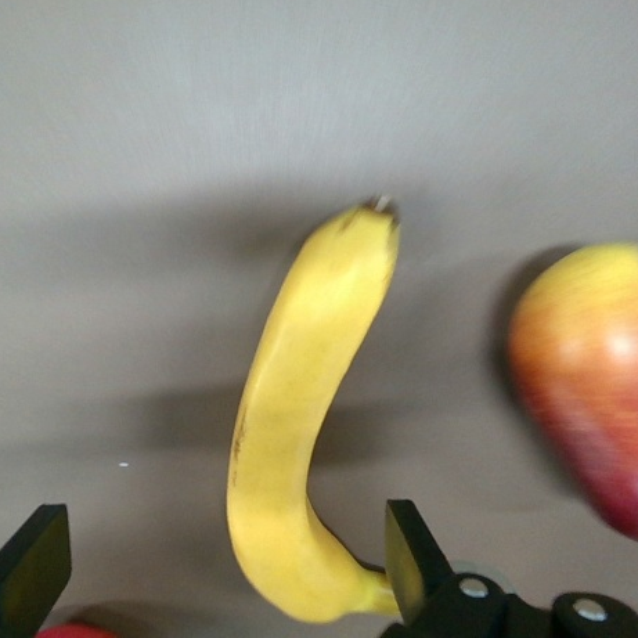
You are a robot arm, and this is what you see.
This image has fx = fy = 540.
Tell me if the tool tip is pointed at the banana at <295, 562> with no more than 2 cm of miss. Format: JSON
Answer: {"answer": false}
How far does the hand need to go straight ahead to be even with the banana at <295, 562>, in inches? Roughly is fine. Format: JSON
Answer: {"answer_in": 2}
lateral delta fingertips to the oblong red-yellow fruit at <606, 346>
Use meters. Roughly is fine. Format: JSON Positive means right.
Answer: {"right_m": 0.12}
